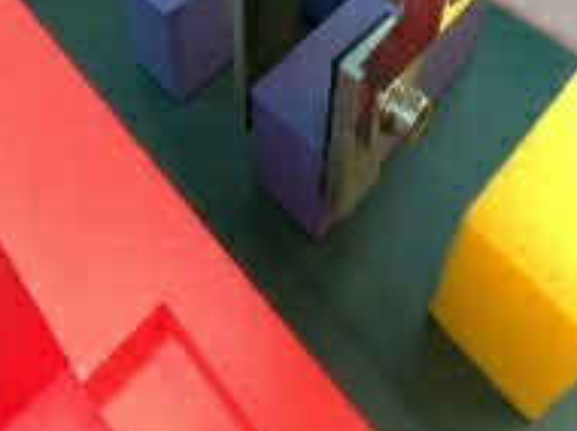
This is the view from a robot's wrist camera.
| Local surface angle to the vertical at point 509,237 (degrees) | 89 |
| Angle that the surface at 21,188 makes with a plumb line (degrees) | 90 |
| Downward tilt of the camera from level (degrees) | 52 |
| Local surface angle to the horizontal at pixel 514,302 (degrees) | 90 |
